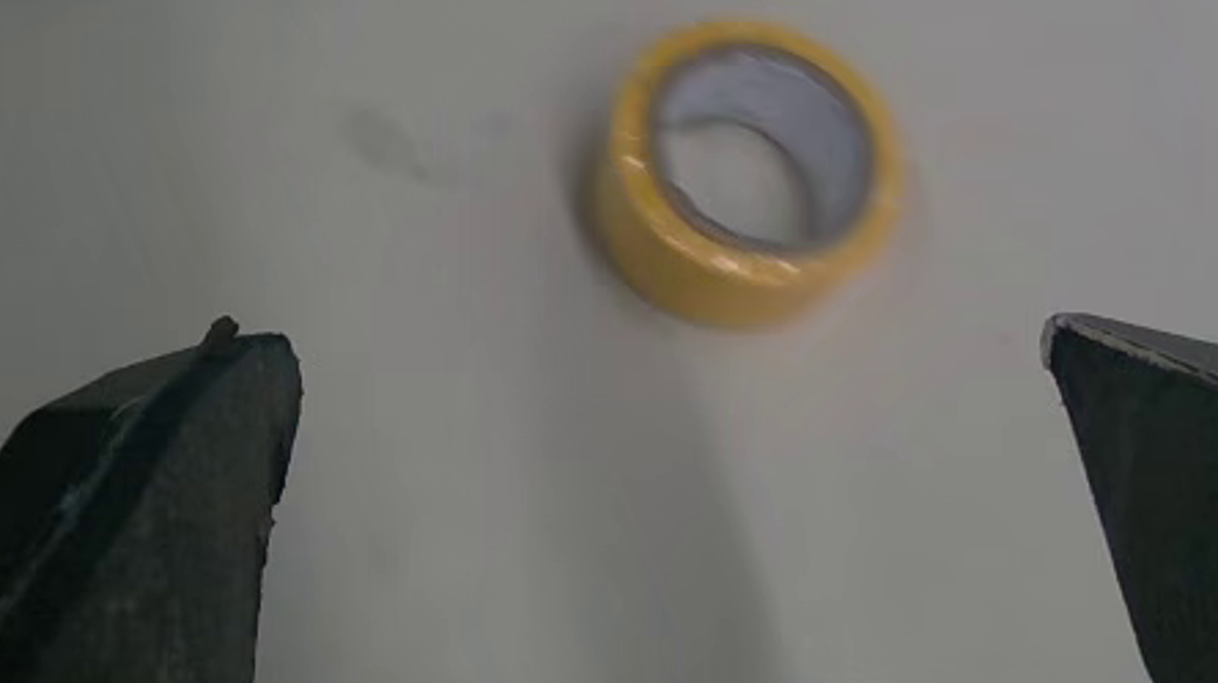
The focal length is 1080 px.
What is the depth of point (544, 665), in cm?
13.0
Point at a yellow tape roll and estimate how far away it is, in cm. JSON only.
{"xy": [766, 78], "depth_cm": 16.9}
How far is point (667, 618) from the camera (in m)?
0.136
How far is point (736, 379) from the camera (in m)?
0.154
